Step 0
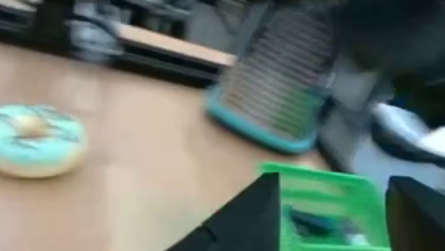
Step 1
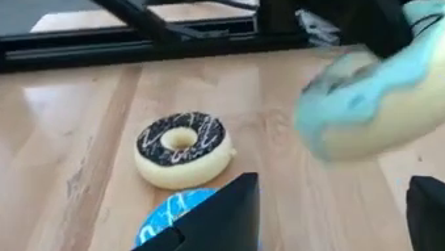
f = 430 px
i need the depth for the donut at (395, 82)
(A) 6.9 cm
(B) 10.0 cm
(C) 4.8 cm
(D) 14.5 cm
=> D
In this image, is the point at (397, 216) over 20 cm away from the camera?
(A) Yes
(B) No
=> A
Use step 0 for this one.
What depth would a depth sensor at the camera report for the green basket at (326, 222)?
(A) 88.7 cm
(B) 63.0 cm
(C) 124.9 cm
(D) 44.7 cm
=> D
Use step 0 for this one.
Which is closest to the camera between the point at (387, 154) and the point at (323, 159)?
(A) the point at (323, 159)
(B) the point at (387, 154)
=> A
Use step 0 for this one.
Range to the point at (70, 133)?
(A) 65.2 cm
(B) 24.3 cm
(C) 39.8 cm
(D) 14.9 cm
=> C
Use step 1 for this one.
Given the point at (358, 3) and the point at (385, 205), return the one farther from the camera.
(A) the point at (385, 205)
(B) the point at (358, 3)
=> A
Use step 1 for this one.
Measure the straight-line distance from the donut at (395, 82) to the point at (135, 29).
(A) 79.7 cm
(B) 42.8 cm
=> B
